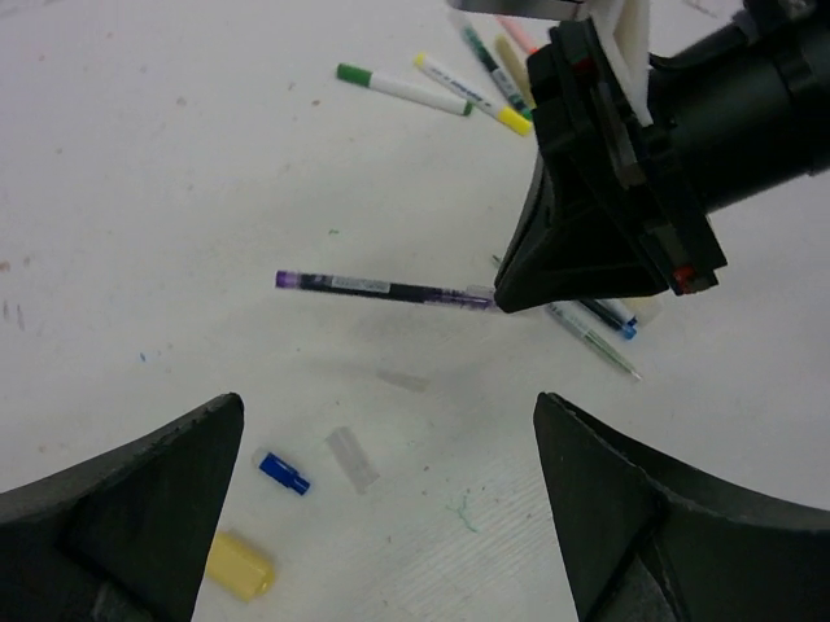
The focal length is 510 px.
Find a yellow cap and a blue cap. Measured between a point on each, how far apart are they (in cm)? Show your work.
Yellow cap: at (240, 569), depth ~ 28.9 cm
Blue cap: at (272, 465), depth ~ 31.5 cm
Gap in the image plane ~ 5.4 cm
Depth gap = 31.5 - 28.9 = 2.6 cm
Total distance = sqrt(gap in the image plane**2 + depth gap**2) = sqrt(5.4**2 + 2.6**2) = 6.0 cm
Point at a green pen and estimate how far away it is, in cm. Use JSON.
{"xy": [499, 77], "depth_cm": 46.3}
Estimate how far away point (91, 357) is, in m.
0.33
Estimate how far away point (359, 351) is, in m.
0.36
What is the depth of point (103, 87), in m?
0.40
